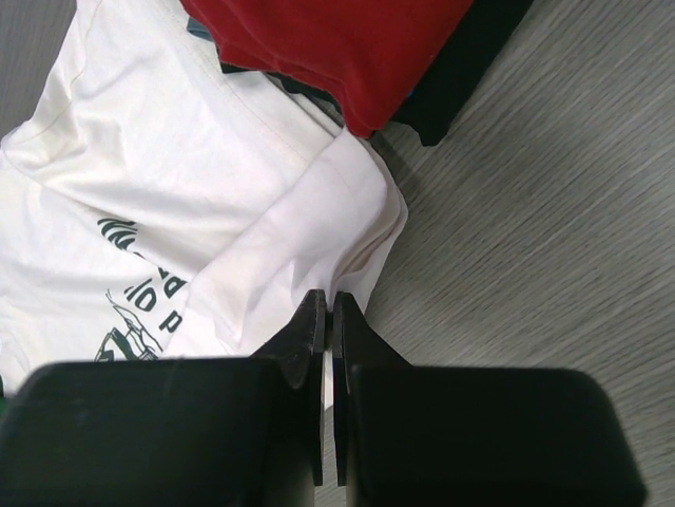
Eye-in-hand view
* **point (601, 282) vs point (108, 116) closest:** Point (601, 282).
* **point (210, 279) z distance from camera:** 247 millimeters.
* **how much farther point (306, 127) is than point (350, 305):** 93 millimeters.
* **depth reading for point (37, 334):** 432 millimeters.
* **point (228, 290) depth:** 241 millimeters.
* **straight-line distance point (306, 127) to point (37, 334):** 401 millimeters.
